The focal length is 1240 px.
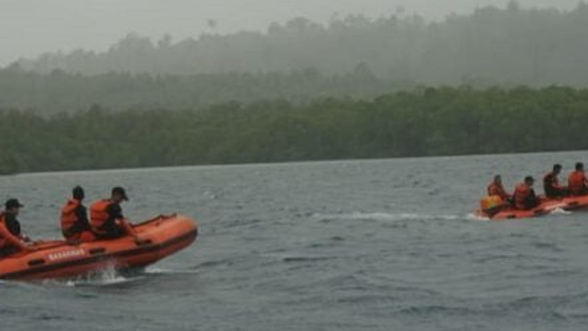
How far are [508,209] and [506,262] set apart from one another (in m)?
9.43

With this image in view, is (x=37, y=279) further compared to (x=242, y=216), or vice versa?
(x=242, y=216)

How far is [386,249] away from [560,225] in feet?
19.0

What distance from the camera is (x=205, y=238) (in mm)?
31676

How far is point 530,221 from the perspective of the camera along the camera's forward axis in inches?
1246

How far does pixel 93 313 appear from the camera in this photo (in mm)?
17957

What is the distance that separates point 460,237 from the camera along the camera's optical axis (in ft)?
92.2

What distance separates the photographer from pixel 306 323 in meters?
16.0

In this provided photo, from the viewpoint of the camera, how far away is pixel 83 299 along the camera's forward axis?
1950cm

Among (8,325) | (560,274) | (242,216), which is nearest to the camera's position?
(8,325)

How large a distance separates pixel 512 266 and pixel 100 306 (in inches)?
286

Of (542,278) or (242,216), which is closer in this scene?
(542,278)

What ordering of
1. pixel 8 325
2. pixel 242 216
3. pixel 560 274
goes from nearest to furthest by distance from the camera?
1. pixel 8 325
2. pixel 560 274
3. pixel 242 216

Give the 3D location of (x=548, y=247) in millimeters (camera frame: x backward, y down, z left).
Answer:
(-24566, 1642, -5067)

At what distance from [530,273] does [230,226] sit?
16883mm

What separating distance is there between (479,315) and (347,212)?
2438cm

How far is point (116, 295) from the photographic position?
19893mm

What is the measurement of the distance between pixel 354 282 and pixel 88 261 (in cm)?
489

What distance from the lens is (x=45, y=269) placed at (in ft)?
71.1

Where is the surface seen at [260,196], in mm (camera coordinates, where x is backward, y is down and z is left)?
(-57946, 1427, 1574)

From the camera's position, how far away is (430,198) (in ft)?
155

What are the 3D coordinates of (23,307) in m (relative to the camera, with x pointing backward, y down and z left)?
(-18.69, 2.13, 4.04)
